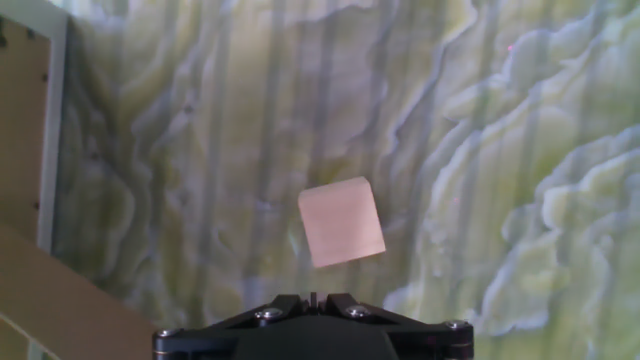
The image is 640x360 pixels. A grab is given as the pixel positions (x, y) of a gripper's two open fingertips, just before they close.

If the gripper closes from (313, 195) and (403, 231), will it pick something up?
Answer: No

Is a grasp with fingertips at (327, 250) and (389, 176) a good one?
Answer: No

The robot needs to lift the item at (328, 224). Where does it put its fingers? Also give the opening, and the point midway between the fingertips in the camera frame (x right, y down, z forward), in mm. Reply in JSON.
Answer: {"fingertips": [[294, 230], [388, 206]], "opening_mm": 71, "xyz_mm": [13, 31, 331]}

